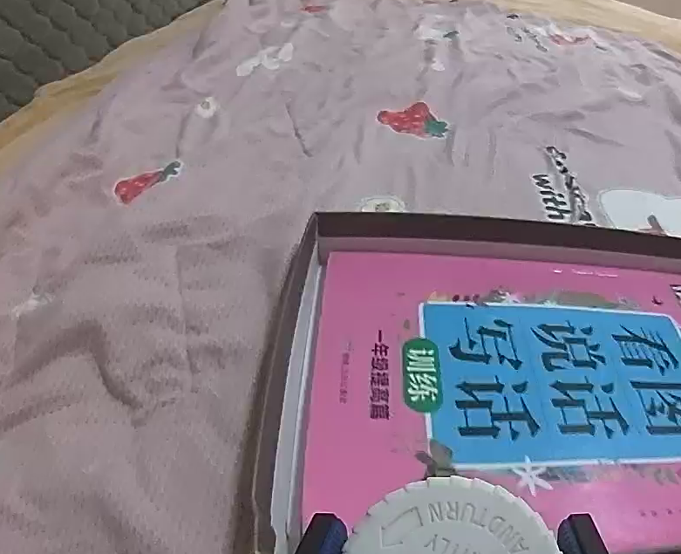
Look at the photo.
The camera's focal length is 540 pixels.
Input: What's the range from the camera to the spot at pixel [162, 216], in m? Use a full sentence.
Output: The distance from the camera to the spot at pixel [162, 216] is 0.382 meters.
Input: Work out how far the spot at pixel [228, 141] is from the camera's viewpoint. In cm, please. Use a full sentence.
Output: Relative to the camera, the spot at pixel [228, 141] sits at a depth of 48.1 centimeters.
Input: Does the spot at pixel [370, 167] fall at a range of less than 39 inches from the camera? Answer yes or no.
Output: Yes.
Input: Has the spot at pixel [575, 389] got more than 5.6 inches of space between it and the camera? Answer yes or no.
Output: Yes.
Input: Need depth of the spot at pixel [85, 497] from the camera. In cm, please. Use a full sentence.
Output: The range from the camera to the spot at pixel [85, 497] is 21.1 centimeters.
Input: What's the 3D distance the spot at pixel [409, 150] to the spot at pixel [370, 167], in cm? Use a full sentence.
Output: A straight line from the spot at pixel [409, 150] to the spot at pixel [370, 167] would be 4.9 centimeters long.
